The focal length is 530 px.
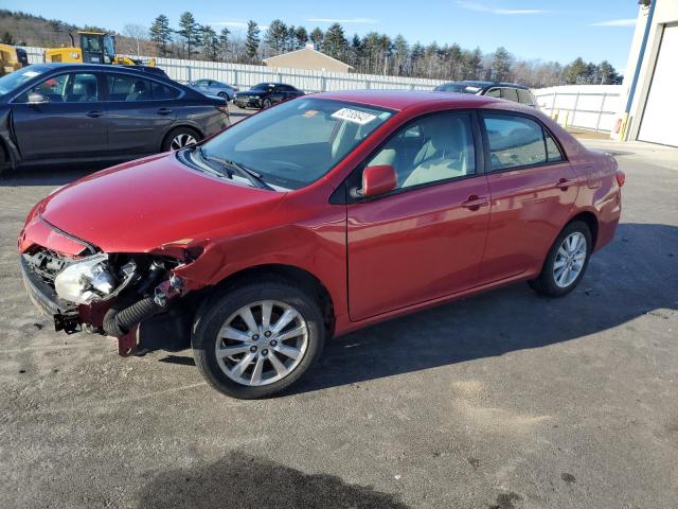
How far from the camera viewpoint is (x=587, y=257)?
4.94 meters

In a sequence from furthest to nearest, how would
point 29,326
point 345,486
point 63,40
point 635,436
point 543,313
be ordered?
point 63,40 > point 543,313 > point 29,326 > point 635,436 > point 345,486

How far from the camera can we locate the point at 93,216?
3.00 meters

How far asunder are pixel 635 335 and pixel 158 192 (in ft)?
12.6

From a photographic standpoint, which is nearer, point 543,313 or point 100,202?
point 100,202

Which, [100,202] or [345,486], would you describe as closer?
[345,486]

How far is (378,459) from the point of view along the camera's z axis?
8.96 feet

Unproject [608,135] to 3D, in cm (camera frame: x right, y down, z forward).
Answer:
(1303, -576, 2550)

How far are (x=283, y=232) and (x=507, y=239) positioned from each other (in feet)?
6.37

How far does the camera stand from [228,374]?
9.94ft

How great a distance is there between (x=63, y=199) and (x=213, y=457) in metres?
1.90

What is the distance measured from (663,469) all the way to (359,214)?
7.02ft

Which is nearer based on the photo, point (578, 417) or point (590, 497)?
point (590, 497)

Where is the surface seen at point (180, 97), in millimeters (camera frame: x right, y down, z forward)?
(-2624, -2607, 8742)

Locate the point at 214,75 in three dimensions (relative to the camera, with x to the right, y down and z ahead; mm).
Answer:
(-9179, -13163, 38906)

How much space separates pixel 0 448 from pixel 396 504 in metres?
1.97

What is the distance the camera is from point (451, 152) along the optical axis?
3738mm

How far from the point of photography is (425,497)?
8.21ft

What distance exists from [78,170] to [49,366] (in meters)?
6.52

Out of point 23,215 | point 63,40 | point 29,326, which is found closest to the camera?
point 29,326

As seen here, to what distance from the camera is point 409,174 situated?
3471 millimetres

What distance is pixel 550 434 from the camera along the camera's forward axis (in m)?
3.02

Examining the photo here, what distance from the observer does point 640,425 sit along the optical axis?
3.16 m
